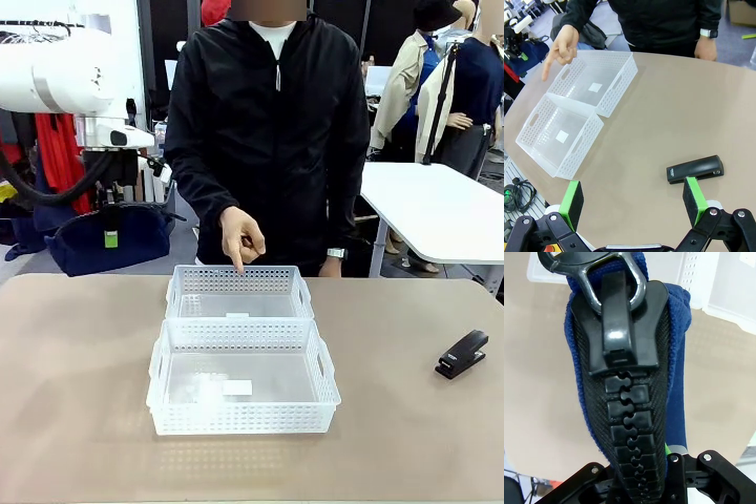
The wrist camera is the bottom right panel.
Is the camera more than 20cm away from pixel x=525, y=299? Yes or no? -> Yes.
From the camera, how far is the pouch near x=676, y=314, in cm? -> ~7.8cm.
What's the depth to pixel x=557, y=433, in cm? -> ~37.0cm.
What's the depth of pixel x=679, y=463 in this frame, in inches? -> ~3.9in.
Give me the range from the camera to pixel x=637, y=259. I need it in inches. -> ~3.0in.
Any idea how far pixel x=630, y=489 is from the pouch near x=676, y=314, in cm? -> ~7.2cm.
